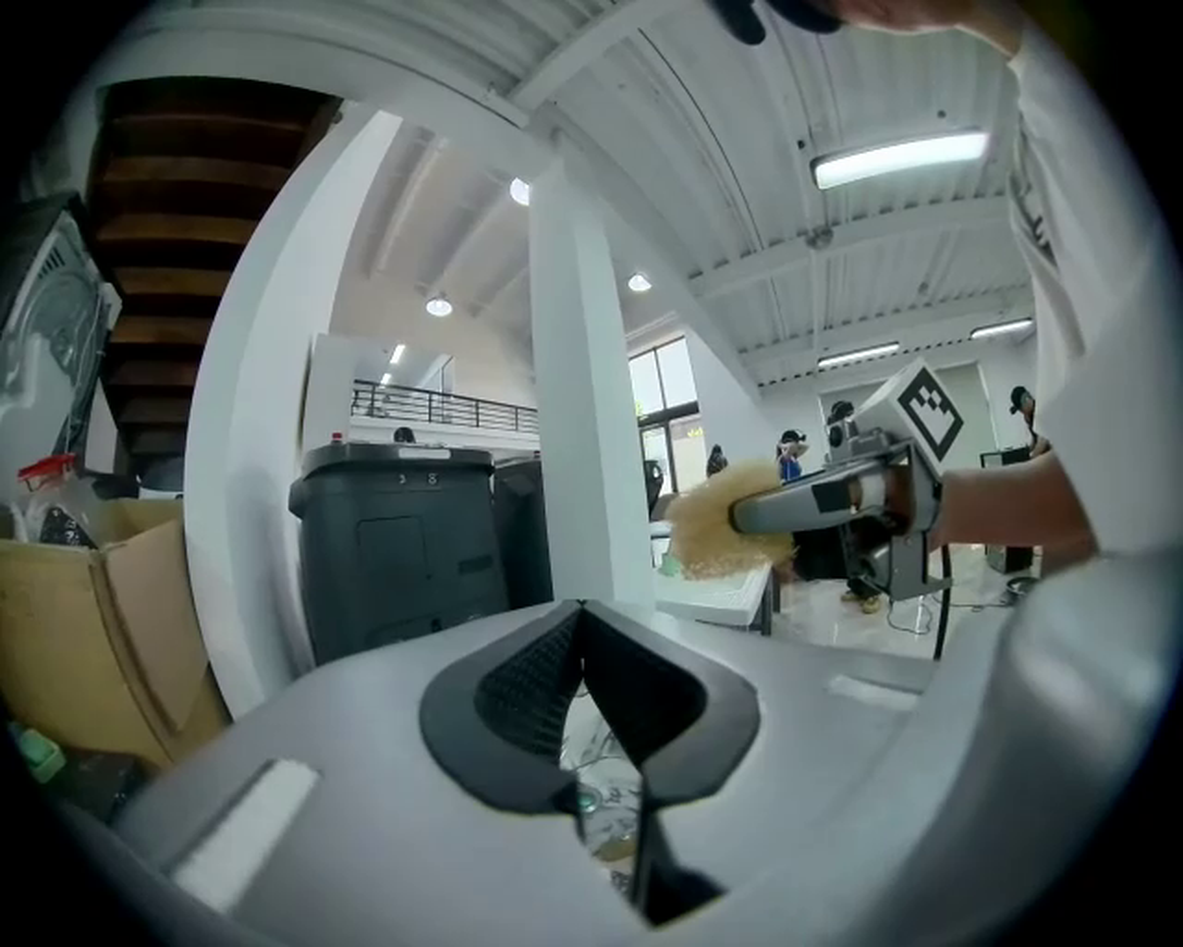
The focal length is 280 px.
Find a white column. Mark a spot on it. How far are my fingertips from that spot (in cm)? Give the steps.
Where the fingertips would meet: at (604, 598), depth ≈ 11.0 cm
White column: at (573, 407), depth ≈ 75.4 cm
Ahead = object depth − fingertip depth = 75.4 − 11.0 = 64.4 cm
Right of the fingertips ≈ -3.8 cm
Down from the fingertips ≈ -22.4 cm
Straight-line distance = √(ahead² + right² + down²) = √(64.4² + (-3.8)² + (-22.4)²) = 68.3 cm
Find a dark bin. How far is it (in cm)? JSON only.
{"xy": [400, 553], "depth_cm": 57.7}
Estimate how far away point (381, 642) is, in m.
0.500
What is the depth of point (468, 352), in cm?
537.6
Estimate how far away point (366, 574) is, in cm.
51.4
